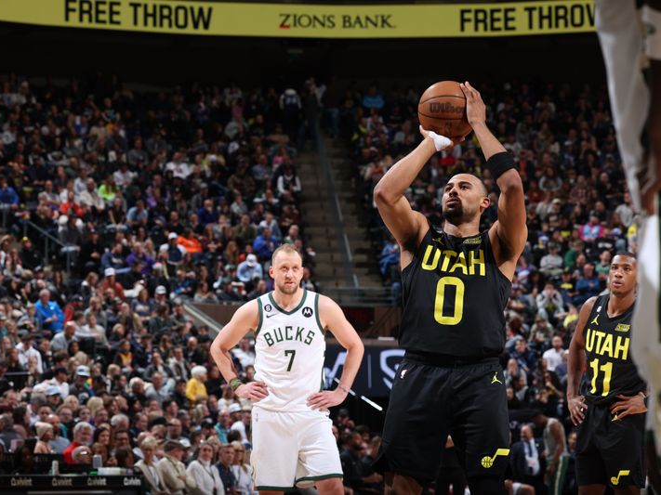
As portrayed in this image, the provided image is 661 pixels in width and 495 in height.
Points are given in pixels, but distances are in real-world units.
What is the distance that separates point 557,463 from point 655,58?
12029mm

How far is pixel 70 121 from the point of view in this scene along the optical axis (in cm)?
2496

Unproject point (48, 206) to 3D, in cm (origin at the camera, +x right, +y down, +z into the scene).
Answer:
(-570, -83, 2110)

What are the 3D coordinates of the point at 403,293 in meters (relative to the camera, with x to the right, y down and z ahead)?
(0.43, 0.27, 6.09)

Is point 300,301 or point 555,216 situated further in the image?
point 555,216

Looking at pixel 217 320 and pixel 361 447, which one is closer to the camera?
pixel 361 447

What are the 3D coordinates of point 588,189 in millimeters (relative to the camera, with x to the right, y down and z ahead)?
(6130, -1372, 24772)

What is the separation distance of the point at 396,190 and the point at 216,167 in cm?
2025

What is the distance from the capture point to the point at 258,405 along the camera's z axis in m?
7.52

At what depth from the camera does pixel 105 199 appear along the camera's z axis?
22660mm

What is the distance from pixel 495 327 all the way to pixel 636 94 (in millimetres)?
3272

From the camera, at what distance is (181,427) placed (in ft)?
46.4

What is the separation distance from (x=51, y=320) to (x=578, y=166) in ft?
47.5

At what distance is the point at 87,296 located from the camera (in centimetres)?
1858

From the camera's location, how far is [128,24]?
26.4 meters

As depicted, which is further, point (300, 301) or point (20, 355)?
point (20, 355)

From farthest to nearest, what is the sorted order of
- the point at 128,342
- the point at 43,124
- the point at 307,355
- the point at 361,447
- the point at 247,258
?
the point at 43,124 → the point at 247,258 → the point at 128,342 → the point at 361,447 → the point at 307,355

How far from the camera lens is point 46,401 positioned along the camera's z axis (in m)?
14.2

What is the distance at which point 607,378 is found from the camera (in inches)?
290

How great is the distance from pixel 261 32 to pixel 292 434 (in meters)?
21.0

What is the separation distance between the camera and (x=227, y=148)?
26776mm

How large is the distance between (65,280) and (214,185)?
6068 millimetres

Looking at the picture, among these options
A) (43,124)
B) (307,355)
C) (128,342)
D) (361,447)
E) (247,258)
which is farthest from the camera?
(43,124)
